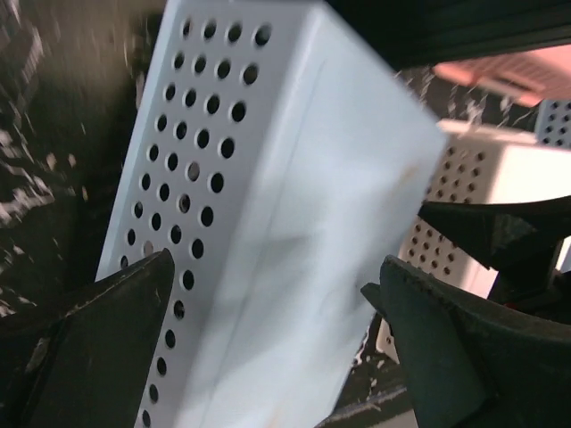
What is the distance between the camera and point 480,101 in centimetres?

39.1 cm or so.

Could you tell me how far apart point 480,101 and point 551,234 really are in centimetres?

That's roughly 22.4 cm.

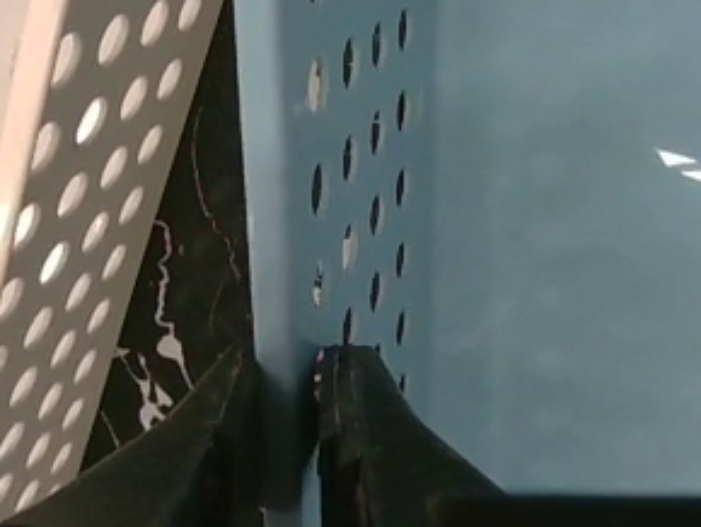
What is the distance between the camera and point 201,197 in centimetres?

22.1 cm or so.

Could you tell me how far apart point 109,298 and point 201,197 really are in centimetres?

That's roughly 3.1 cm.

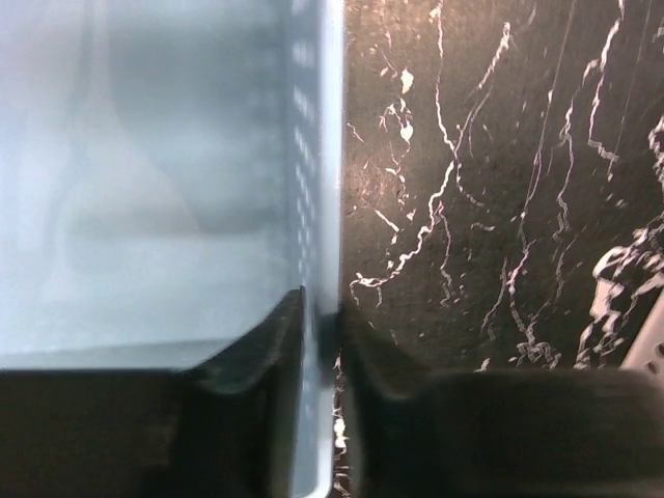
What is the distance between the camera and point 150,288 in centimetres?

20.6 cm or so.

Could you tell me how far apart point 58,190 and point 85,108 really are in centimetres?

That's roughly 4.0 cm.

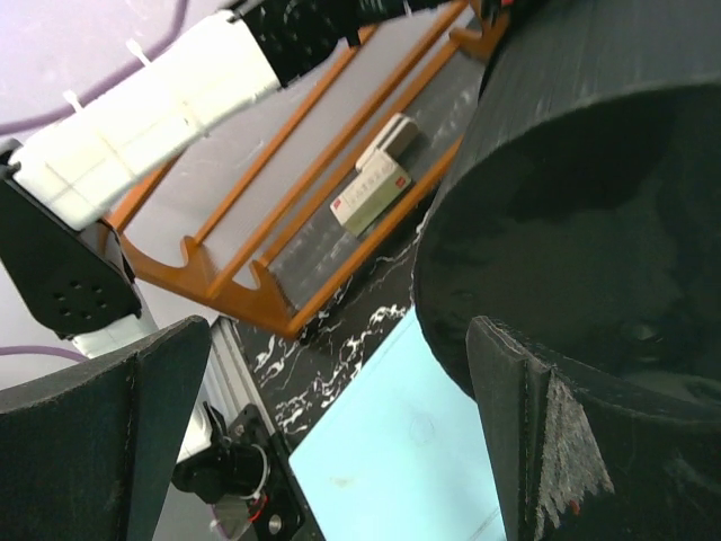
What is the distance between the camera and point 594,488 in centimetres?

7.3 cm or so.

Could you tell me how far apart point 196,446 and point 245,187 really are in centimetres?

That's roughly 33.0 cm.

